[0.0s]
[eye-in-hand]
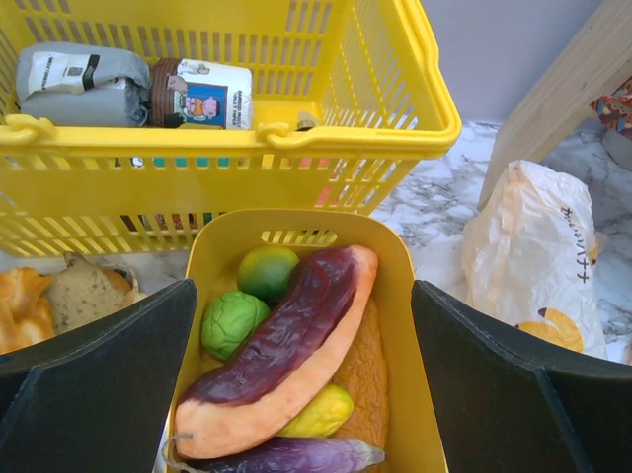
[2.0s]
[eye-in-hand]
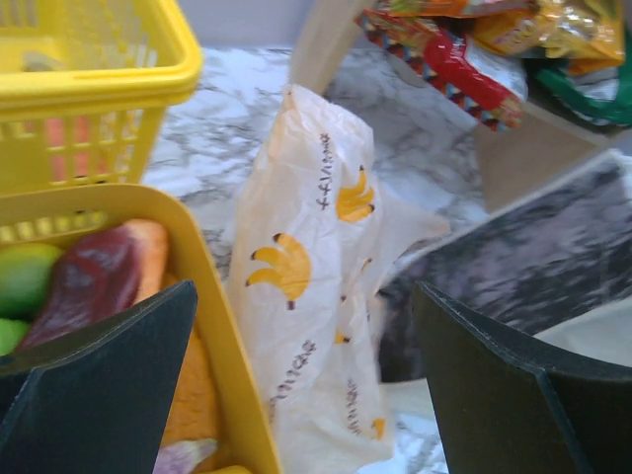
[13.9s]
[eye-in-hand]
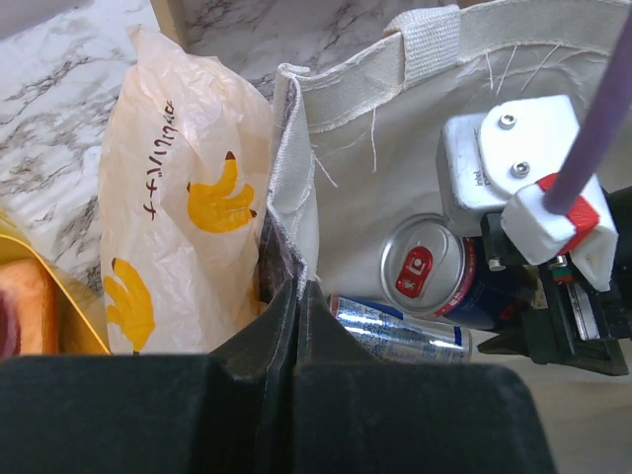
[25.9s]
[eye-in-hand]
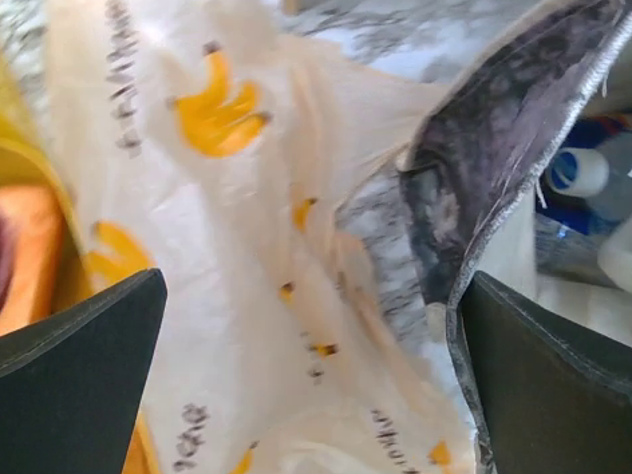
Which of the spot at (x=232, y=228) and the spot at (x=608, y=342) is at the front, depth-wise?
the spot at (x=608, y=342)
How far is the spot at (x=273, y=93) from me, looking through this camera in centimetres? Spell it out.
twenty-seven centimetres
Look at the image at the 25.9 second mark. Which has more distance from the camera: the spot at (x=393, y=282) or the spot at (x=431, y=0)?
the spot at (x=431, y=0)
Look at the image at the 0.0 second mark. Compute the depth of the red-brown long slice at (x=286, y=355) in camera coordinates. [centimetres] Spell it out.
thirty-three centimetres
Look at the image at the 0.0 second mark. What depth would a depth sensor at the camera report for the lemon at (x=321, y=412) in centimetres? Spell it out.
thirty-five centimetres
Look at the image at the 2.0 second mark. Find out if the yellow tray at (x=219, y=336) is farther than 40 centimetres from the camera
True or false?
false
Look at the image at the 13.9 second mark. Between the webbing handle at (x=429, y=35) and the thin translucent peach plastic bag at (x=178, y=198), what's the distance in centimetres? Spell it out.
sixteen centimetres
